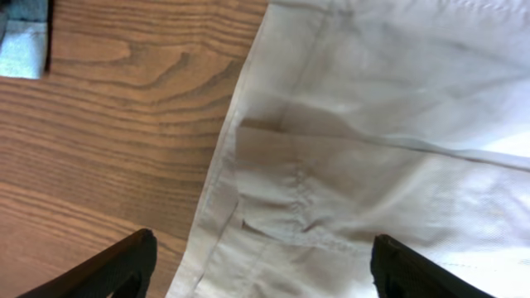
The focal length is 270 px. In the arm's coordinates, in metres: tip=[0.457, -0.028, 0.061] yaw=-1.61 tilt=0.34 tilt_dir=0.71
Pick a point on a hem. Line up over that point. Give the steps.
Hem: at (270, 174)
Spot straight below the gripper: (291, 185)
Error right in the picture ≈ -0.012 m
Error up in the picture ≈ 0.006 m
Picture right, in the arm's axes = (cos(yaw), sin(yaw)) = (cos(-1.61), sin(-1.61)) = (-0.039, -0.999)
Picture up, in the arm's axes = (-sin(yaw), cos(yaw)) = (0.999, -0.039)
Move = error right × picture right + error up × picture up = -0.012 × (-0.039, -0.999) + 0.006 × (0.999, -0.039) = (0.006, 0.012) m
Goal = tip + move = (0.457, -0.028) + (0.006, 0.012) = (0.463, -0.016) m
Length of the move = √(0.006² + 0.012²) = 0.013 m
Lined up to begin with (within 0.02 m)? 0.013 < 0.02, so yes
